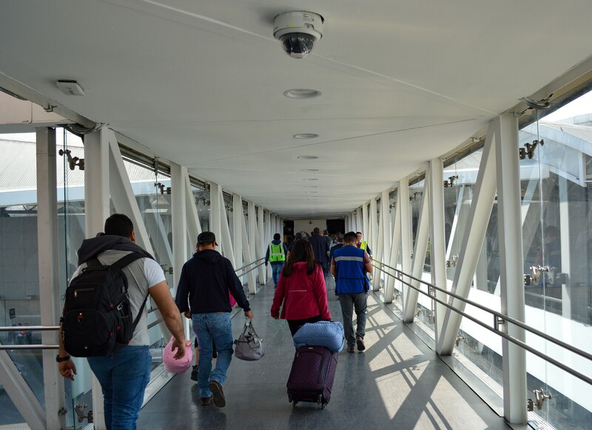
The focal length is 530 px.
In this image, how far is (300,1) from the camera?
1.98 metres

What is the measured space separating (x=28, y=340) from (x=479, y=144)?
425 cm

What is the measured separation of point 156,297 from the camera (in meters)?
2.59

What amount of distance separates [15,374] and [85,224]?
1146 mm

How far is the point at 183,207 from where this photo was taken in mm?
6332

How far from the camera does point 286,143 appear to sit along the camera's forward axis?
512cm

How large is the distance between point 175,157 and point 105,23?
3648mm

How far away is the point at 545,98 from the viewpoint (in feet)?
11.2

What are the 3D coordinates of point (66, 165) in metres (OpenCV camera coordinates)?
(-1.68, -0.36, 3.92)

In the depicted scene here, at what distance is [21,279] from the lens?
3725 millimetres

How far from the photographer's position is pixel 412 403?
4285 millimetres

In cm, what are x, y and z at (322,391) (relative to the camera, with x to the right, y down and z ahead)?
(20, 134, 407)

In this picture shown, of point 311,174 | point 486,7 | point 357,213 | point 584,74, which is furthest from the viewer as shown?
point 357,213

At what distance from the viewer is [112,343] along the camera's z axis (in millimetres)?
2355

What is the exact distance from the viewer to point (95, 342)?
2.30 metres

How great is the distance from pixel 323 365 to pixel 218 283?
1044 mm

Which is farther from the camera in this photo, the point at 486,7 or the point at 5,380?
the point at 5,380

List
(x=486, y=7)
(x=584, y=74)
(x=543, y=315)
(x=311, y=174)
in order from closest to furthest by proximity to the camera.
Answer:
(x=486, y=7) < (x=584, y=74) < (x=543, y=315) < (x=311, y=174)

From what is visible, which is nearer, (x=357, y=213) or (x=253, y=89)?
(x=253, y=89)

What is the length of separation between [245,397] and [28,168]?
2476mm

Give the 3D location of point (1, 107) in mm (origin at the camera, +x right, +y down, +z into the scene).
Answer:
(-2019, -739, 3668)

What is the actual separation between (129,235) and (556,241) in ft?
8.50

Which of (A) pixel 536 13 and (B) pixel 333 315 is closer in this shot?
(A) pixel 536 13
